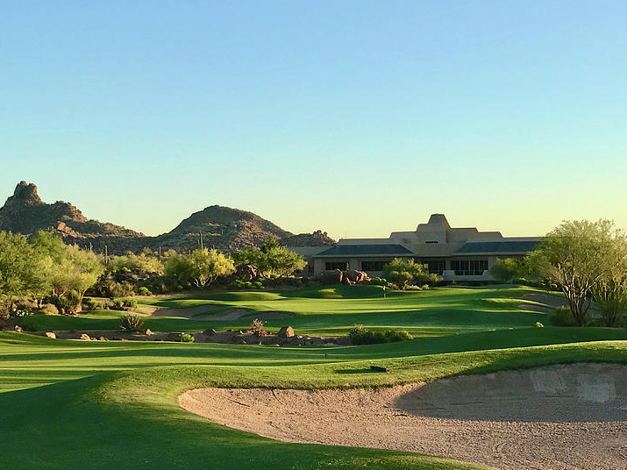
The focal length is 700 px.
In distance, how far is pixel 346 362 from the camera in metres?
20.9

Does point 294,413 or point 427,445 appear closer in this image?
point 427,445

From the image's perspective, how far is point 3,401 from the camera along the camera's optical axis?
44.1 feet

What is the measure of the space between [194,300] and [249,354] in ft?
131

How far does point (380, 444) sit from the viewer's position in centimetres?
1271

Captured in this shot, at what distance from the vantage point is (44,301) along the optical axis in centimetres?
5598

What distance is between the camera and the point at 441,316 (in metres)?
47.6

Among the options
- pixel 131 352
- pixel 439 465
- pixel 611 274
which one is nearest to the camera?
pixel 439 465

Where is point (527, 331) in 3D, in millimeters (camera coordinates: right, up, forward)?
(8704, -3905, 29092)

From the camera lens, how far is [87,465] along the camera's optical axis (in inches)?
345

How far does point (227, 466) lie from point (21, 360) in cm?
1841

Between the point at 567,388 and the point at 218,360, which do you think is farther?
the point at 218,360

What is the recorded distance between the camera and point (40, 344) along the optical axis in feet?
107

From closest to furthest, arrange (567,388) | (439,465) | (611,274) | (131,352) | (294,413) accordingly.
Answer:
(439,465), (294,413), (567,388), (131,352), (611,274)

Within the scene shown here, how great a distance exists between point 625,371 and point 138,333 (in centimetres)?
2800

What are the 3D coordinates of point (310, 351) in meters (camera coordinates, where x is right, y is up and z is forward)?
(-0.11, -4.76, 29.03)

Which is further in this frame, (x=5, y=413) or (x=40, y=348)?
(x=40, y=348)

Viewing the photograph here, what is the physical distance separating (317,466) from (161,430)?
3.50m

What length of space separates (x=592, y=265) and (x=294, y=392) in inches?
1113

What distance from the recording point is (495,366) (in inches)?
772

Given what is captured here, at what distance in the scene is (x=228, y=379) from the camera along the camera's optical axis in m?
16.5

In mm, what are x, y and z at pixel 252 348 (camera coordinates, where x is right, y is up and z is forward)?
(-2508, -4696, 29254)

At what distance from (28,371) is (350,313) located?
3217 centimetres
